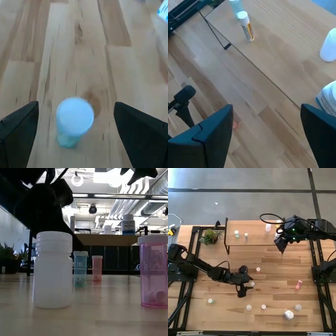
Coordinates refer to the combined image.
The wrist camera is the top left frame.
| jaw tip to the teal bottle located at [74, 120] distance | 0.4 in. |
